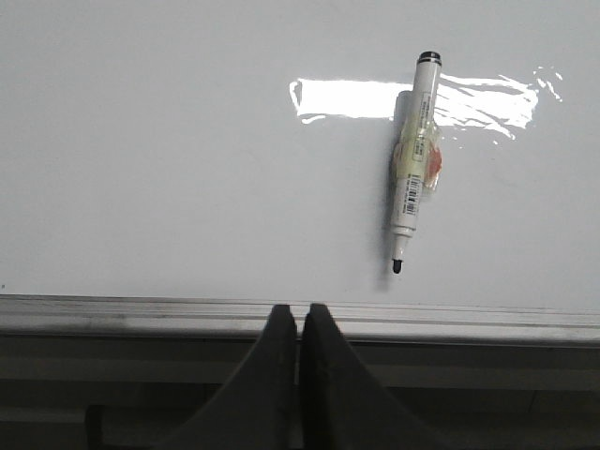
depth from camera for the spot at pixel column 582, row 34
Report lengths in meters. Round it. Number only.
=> 0.33
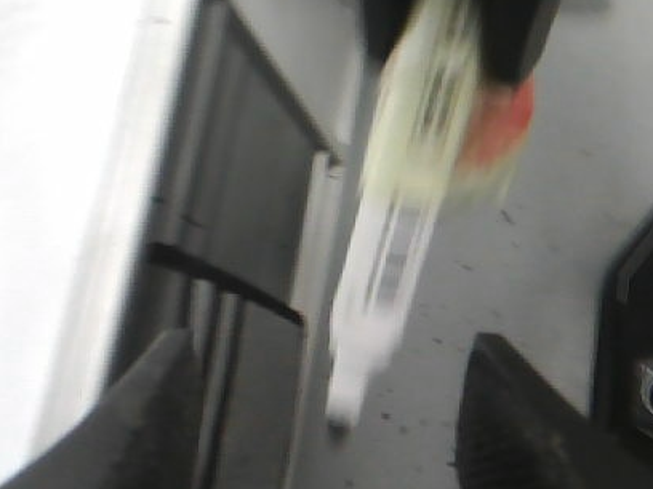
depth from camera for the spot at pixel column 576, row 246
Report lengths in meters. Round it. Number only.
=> 1.08
